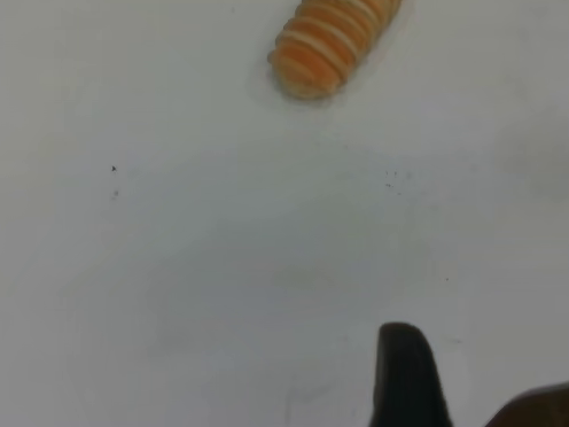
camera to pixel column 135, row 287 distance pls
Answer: 423 mm
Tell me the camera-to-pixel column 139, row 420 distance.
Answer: 382 mm
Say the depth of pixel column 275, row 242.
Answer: 428 mm
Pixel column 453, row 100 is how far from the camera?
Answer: 470 mm
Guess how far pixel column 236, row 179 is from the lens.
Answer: 455 mm
